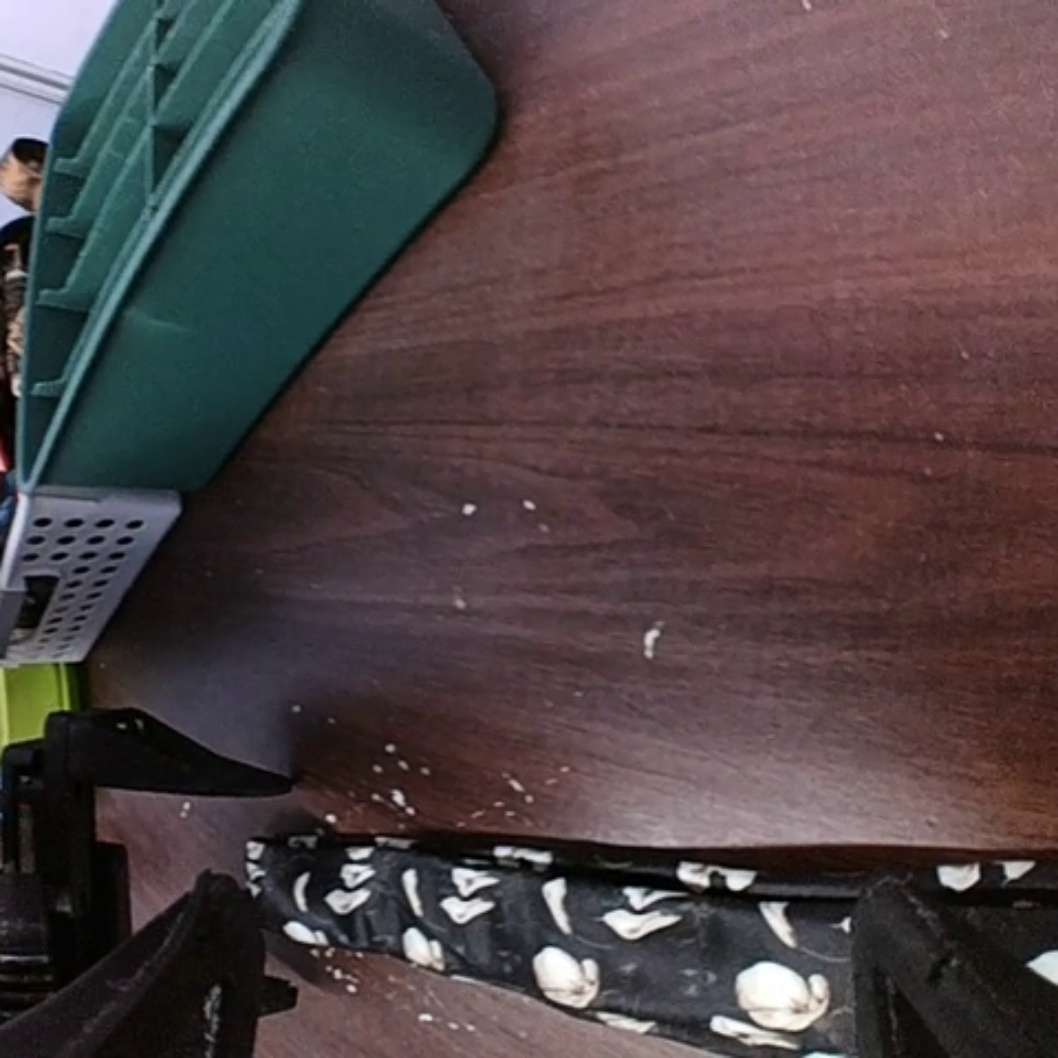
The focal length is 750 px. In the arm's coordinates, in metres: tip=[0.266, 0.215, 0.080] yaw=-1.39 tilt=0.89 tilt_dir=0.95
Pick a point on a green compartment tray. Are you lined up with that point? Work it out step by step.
Green compartment tray: at (252, 153)
Where the gripper would land if lowered vertically: (765, 825)
Gap right in the image: about -0.087 m
Gap up in the image: about 0.163 m
Image right, in the arm's axes = (cos(yaw), sin(yaw)) = (cos(-1.39), sin(-1.39)) = (0.180, -0.984)
Image up, in the arm's axes = (-sin(yaw), cos(yaw)) = (0.984, 0.180)
Move = gap right * image right + gap up * image up = -0.087 * (0.180, -0.984) + 0.163 * (0.984, 0.180) = (0.145, 0.115) m
New position = tip + move = (0.266, 0.215) + (0.145, 0.115) = (0.411, 0.330) m
Length of the move = sqrt(0.145^2 + 0.115^2) = 0.185 m
Lined up (within 0.02 m)? 0.185 >= 0.02, so no
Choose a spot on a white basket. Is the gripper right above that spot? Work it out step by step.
White basket: at (84, 541)
Where the gripper would land if lowered vertically: (765, 825)
Gap right in the image: about -0.293 m
Gap up in the image: about 0.088 m
Image right, in the arm's axes = (cos(yaw), sin(yaw)) = (cos(-1.39), sin(-1.39)) = (0.180, -0.984)
Image up, in the arm's axes = (-sin(yaw), cos(yaw)) = (0.984, 0.180)
Move = gap right * image right + gap up * image up = -0.293 * (0.180, -0.984) + 0.088 * (0.984, 0.180) = (0.034, 0.304) m
New position = tip + move = (0.266, 0.215) + (0.034, 0.304) = (0.300, 0.519) m
Length of the move = sqrt(0.034^2 + 0.304^2) = 0.306 m
Lined up (within 0.02 m)? 0.306 >= 0.02, so no
